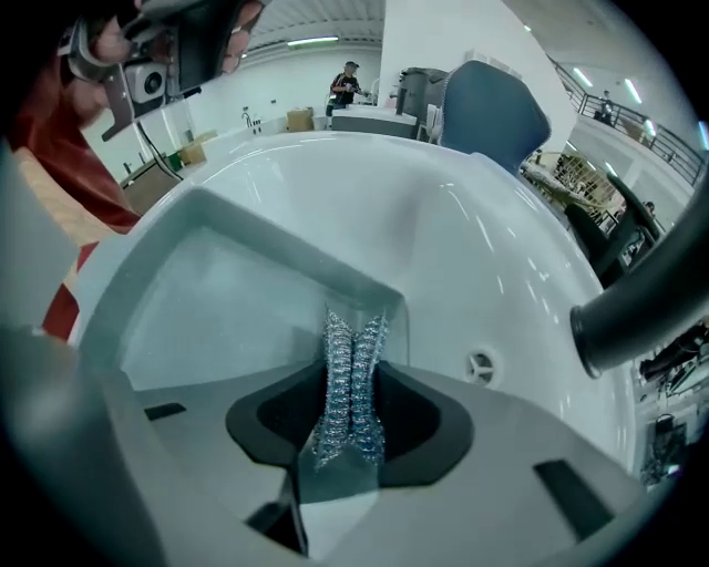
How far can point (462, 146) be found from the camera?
1.630 ft
